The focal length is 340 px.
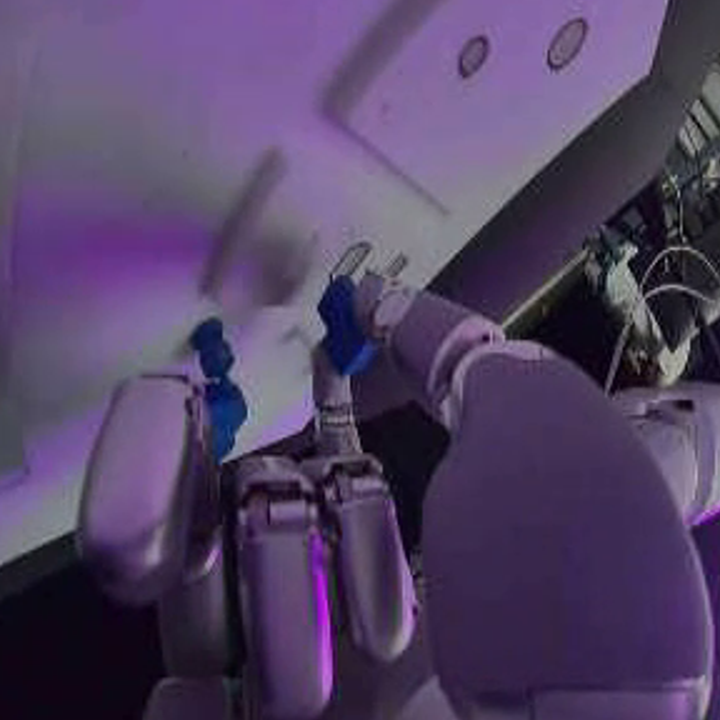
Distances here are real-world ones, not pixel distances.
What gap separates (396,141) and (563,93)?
9.6 cm

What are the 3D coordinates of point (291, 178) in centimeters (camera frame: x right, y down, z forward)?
(-2.2, -4.5, 10.0)

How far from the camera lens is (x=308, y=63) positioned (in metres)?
0.08

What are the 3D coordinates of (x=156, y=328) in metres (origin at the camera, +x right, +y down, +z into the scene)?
(-0.074, -0.011, 0.112)

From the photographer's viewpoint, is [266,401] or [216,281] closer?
[216,281]

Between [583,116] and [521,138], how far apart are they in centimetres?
5.6

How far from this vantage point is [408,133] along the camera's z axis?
0.11 m

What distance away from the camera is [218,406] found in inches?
6.49

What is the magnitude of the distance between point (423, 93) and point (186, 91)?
0.227 feet

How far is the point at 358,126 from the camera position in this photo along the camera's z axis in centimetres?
9.5

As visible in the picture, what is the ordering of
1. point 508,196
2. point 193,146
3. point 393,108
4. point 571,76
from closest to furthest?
point 193,146 → point 393,108 → point 571,76 → point 508,196

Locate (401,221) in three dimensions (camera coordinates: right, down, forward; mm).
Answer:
(18, -53, 154)

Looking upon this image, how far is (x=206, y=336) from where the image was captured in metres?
0.13

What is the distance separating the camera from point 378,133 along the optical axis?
3.98 inches

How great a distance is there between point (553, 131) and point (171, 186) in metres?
0.18

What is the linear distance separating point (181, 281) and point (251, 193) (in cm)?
3.3

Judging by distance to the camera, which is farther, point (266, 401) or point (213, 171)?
point (266, 401)

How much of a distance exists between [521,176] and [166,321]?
194 mm

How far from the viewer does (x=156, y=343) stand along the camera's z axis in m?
0.12

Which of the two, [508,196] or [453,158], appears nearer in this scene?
[453,158]

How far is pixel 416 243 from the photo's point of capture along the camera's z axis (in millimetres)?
180

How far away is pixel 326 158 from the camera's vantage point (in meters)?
0.10

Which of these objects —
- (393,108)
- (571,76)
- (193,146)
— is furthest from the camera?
(571,76)
